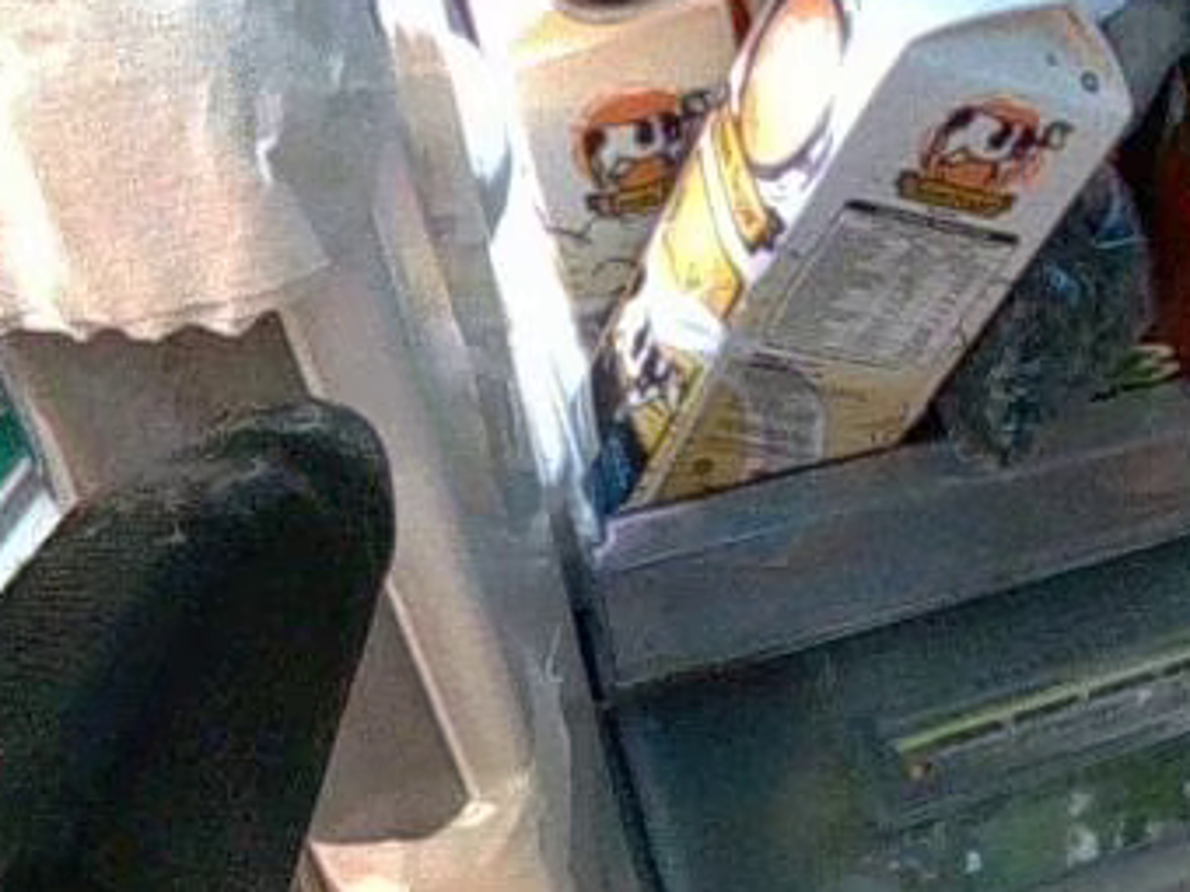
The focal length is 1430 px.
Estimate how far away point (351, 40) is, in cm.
12.3
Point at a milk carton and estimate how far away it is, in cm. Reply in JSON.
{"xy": [929, 96], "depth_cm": 31.9}
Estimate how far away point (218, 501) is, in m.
0.080
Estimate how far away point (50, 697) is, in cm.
6.5
